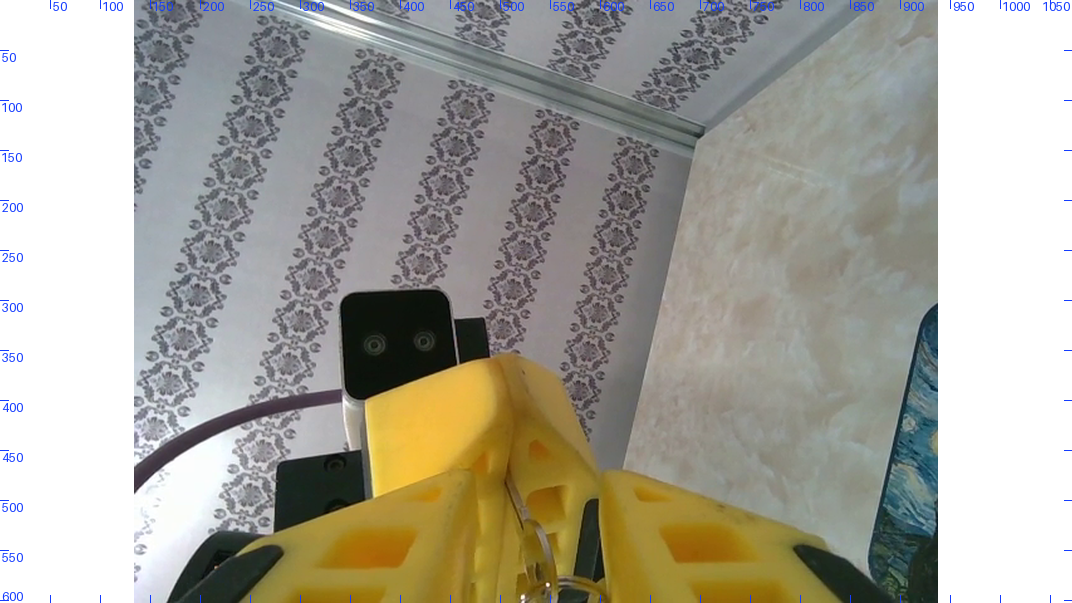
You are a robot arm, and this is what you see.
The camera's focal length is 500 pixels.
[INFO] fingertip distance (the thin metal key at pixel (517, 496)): 1 cm
